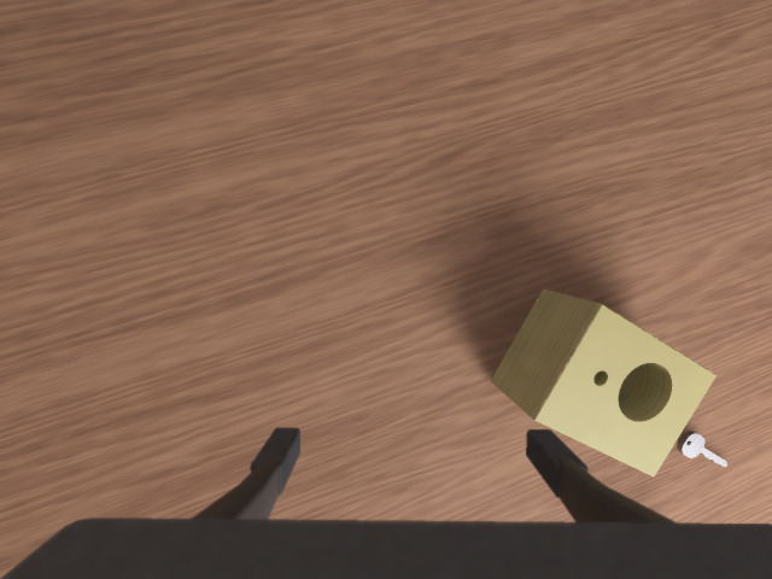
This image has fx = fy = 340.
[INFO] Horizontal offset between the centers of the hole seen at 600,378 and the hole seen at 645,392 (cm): 3.1
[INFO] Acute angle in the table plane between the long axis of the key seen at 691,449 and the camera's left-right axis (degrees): 31
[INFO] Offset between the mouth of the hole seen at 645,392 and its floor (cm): 2.0
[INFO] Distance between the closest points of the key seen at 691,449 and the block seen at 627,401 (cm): 7.7
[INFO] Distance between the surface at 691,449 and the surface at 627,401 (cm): 11.4
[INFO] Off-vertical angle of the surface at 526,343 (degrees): 0
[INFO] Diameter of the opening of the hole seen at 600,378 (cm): 0.9
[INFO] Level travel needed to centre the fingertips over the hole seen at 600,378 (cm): 11.3
